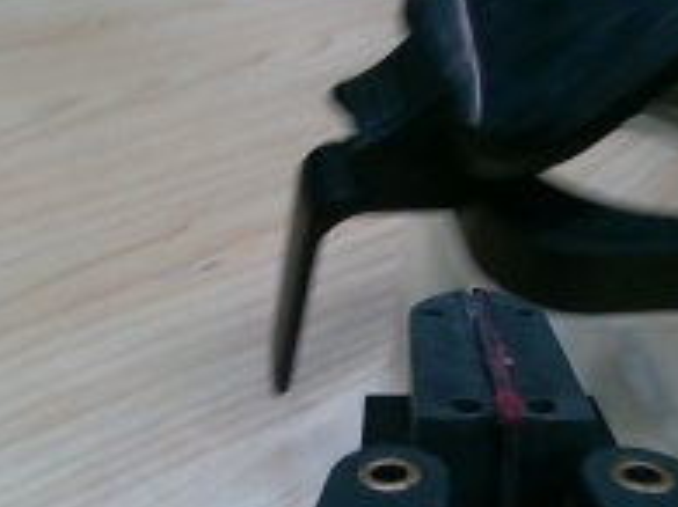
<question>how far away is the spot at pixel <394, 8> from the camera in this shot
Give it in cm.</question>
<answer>38.8</answer>
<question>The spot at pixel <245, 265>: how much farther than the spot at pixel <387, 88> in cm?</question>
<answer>10.1</answer>
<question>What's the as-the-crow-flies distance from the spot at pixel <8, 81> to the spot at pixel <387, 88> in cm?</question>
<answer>23.0</answer>
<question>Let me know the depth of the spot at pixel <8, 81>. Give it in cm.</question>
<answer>31.1</answer>
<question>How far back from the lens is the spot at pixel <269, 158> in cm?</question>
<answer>27.7</answer>
